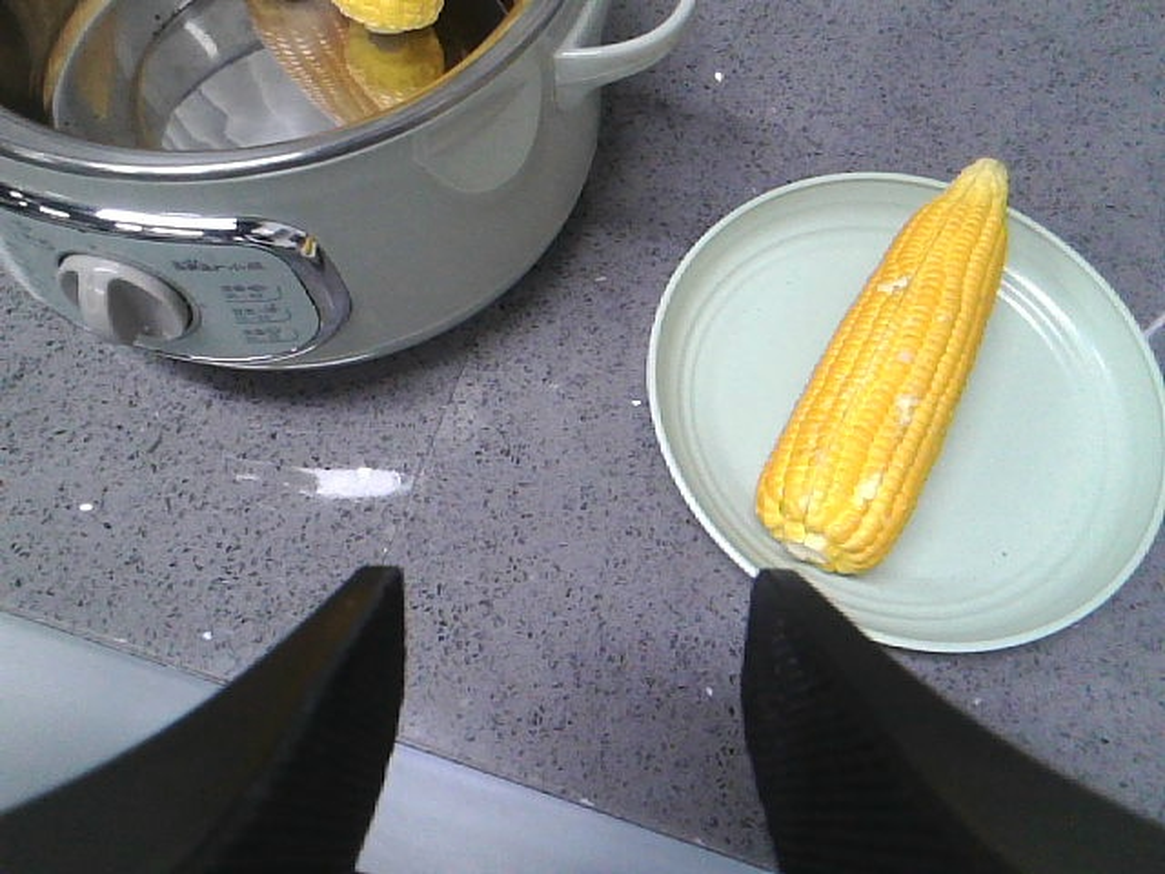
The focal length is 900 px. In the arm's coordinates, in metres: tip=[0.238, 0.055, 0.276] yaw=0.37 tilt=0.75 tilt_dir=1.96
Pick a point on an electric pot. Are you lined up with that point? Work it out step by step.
Electric pot: pixel (257, 182)
Spot straight below the gripper: (576, 717)
Error right in the picture ≈ -0.093 m
Error up in the picture ≈ 0.134 m
Picture right, in the arm's axes = (cos(yaw), sin(yaw)) = (cos(0.37), sin(0.37)) = (0.932, 0.362)
Picture up, in the arm's axes = (-sin(yaw), cos(yaw)) = (-0.362, 0.932)
Move = error right × picture right + error up × picture up = -0.093 × (0.932, 0.362) + 0.134 × (-0.362, 0.932) = (-0.135, 0.091) m
Goal = tip + move = (0.238, 0.055) + (-0.135, 0.091) = (0.103, 0.146) m
Length of the move = √((-0.135)² + 0.091²) = 0.163 m
Lined up (within 0.02 m)? 0.163 ≥ 0.02, so no
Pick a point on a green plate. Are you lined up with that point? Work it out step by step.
Green plate: pixel (1038, 518)
Spot straight below the gripper: (576, 717)
Error right in the picture ≈ 0.174 m
Error up in the picture ≈ 0.075 m
Picture right, in the arm's axes = (cos(yaw), sin(yaw)) = (cos(0.37), sin(0.37)) = (0.932, 0.362)
Picture up, in the arm's axes = (-sin(yaw), cos(yaw)) = (-0.362, 0.932)
Move = error right × picture right + error up × picture up = 0.174 × (0.932, 0.362) + 0.075 × (-0.362, 0.932) = (0.135, 0.133) m
Goal = tip + move = (0.238, 0.055) + (0.135, 0.133) = (0.373, 0.188) m
Length of the move = √(0.135² + 0.133²) = 0.190 m
Lined up (within 0.02 m)? 0.190 ≥ 0.02, so no
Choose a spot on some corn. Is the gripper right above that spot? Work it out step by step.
Corn: pixel (860, 445)
Spot straight below the gripper: (576, 717)
Error right in the picture ≈ 0.095 m
Error up in the picture ≈ 0.088 m
Picture right, in the arm's axes = (cos(yaw), sin(yaw)) = (cos(0.37), sin(0.37)) = (0.932, 0.362)
Picture up, in the arm's axes = (-sin(yaw), cos(yaw)) = (-0.362, 0.932)
Move = error right × picture right + error up × picture up = 0.095 × (0.932, 0.362) + 0.088 × (-0.362, 0.932) = (0.057, 0.116) m
Goal = tip + move = (0.238, 0.055) + (0.057, 0.116) = (0.295, 0.171) m
Length of the move = √(0.057² + 0.116²) = 0.129 m
Lined up (within 0.02 m)? 0.129 ≥ 0.02, so no
